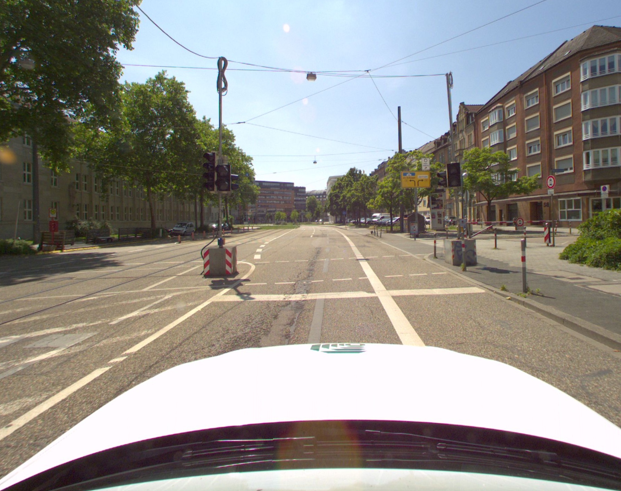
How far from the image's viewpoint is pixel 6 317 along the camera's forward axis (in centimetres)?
617

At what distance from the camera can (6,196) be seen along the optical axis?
3122cm

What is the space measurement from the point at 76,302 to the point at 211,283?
3010mm

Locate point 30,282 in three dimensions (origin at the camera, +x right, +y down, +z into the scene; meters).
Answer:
(-7.73, 0.96, 10.04)

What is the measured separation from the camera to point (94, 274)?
36.3 feet

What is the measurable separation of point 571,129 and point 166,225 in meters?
62.0

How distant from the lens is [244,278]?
9.15m

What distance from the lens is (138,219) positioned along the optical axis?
2139 inches

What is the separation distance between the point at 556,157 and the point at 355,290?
1425 inches

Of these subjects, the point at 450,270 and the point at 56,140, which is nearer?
the point at 450,270

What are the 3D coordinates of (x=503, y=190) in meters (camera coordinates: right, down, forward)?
(17.26, -4.82, 28.48)

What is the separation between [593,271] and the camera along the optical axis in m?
7.63

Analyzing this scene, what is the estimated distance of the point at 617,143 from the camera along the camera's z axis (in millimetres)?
26530

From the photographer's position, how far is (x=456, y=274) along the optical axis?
8.80 metres

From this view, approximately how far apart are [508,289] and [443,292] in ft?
4.24

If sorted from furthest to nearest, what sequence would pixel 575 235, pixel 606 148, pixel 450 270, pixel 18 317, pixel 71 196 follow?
1. pixel 71 196
2. pixel 606 148
3. pixel 575 235
4. pixel 450 270
5. pixel 18 317

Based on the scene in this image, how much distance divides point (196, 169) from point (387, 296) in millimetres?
40628

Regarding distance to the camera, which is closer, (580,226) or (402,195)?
(580,226)

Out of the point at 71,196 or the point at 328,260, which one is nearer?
the point at 328,260

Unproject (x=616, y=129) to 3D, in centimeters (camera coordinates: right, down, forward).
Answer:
(2657, -985, 2650)

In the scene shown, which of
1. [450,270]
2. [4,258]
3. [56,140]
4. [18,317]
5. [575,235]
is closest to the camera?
[18,317]

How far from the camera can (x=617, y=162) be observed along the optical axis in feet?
87.7

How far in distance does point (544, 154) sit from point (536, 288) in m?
35.7
